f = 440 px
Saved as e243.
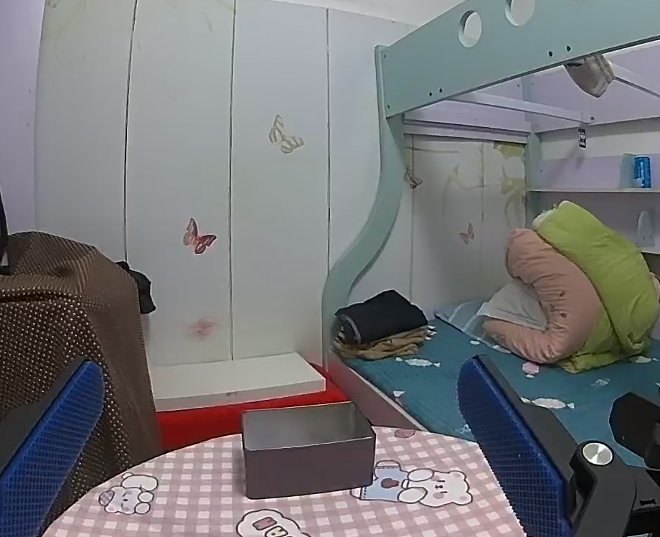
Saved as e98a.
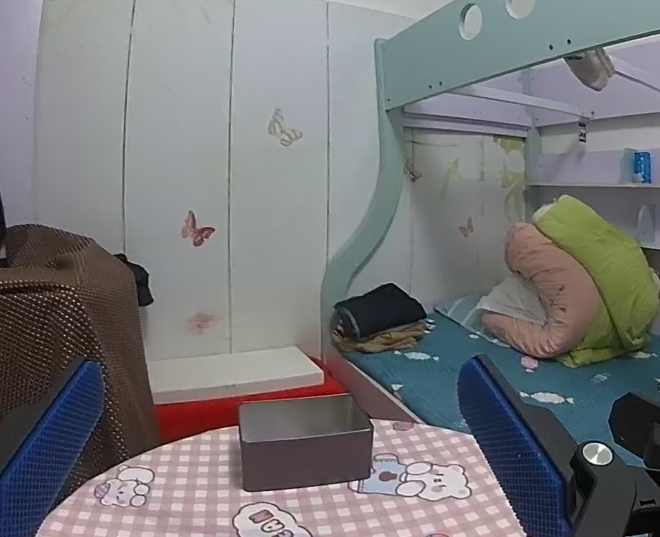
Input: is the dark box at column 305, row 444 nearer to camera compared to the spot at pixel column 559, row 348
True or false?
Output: True
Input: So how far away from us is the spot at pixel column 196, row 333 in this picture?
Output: Approx. 5.5 ft
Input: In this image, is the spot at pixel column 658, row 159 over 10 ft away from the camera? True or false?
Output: False
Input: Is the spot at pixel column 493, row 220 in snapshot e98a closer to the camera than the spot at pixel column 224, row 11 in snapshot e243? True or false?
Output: False
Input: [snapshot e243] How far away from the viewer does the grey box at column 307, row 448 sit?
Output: Approx. 1.5 ft
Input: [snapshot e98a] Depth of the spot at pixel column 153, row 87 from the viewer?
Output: Approx. 4.9 ft
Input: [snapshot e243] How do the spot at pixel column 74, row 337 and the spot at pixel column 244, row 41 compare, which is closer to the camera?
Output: The spot at pixel column 74, row 337
